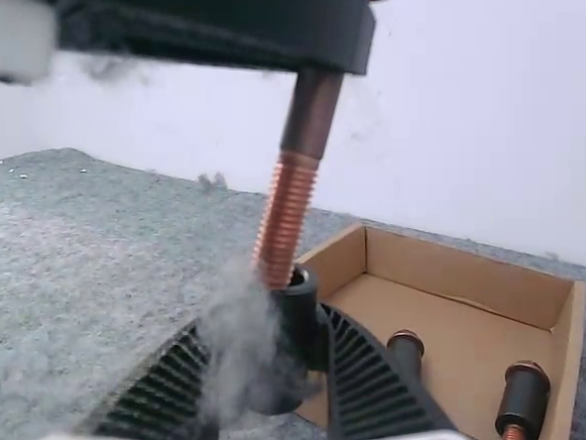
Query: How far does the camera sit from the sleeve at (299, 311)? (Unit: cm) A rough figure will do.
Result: 10 cm
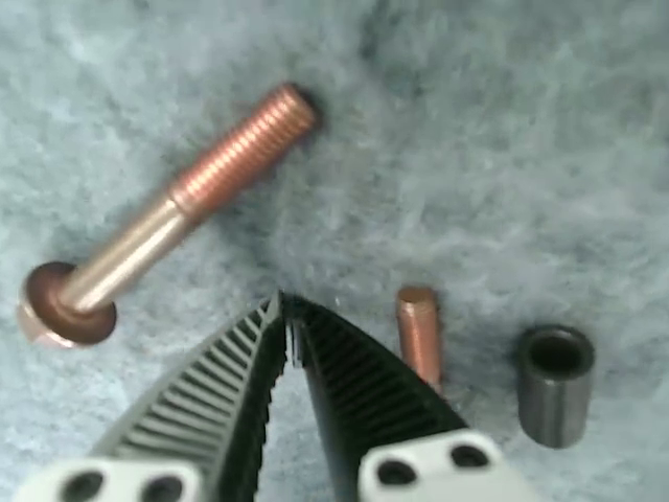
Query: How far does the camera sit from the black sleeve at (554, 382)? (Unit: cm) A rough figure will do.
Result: 12 cm
